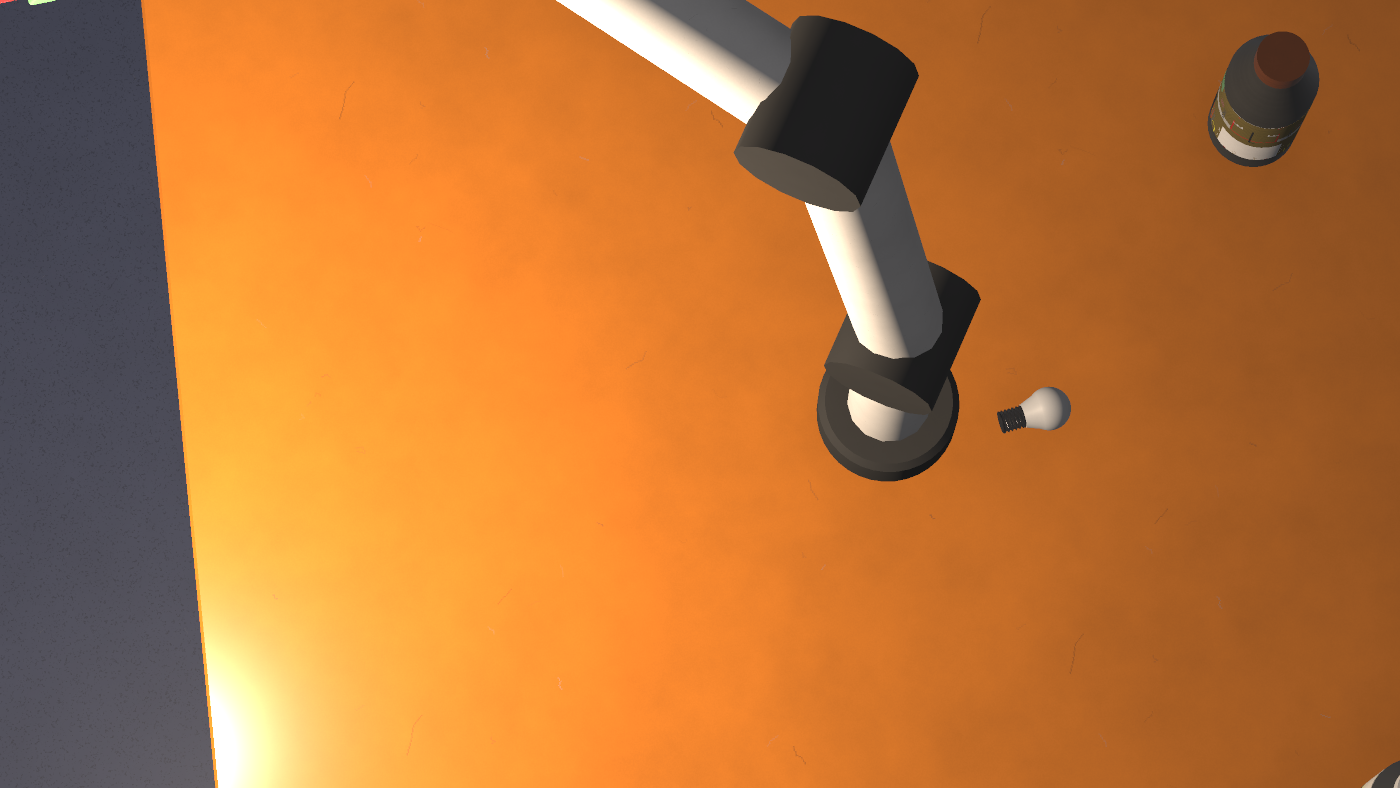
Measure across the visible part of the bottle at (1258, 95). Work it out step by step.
Actual size: about 5.2 cm
Opposite edges: (1223, 78), (1304, 118)
Size in the image = sqrt((1304 - 1223)^2 + (118 - 78)^2) = 90 px
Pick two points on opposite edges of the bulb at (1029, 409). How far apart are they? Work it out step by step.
Actual size: about 4.3 cm
Opposite edges: (997, 412), (1070, 406)
Size in the image = sqrt((1070 - 997)^2 + (412 - 406)^2) = 73 px
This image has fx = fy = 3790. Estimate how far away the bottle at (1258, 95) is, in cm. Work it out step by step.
Depth = focal length * actual size / size in the image = 3790 * 5.2 / 90 = 219.0 cm
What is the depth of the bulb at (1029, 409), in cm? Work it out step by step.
Depth = focal length * actual size / size in the image = 3790 * 4.3 / 73 = 223.2 cm
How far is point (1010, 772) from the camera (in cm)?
218.4
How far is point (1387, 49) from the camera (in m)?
2.283
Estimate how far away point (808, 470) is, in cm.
222.5
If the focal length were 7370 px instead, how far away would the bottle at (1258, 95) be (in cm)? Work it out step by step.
Depth = focal length * actual size / size in the image = 7370 * 5.2 / 90 = 425.8 cm
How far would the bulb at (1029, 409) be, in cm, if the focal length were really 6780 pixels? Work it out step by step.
Depth = focal length * actual size / size in the image = 6780 * 4.3 / 73 = 399.4 cm
